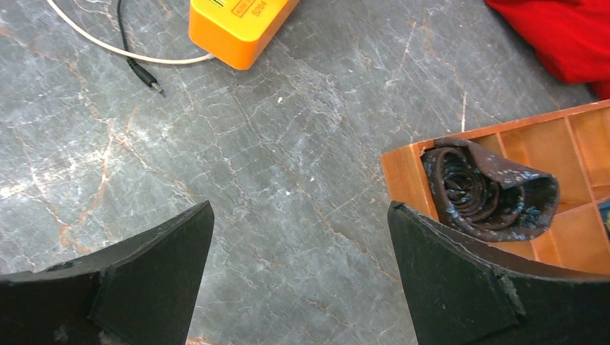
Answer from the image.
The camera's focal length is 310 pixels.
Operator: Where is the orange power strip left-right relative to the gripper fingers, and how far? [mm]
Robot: left 42
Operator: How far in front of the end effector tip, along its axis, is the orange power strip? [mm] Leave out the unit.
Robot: 113
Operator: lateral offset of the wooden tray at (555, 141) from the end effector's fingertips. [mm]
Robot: right 243
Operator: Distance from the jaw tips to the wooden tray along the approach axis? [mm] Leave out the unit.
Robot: 129
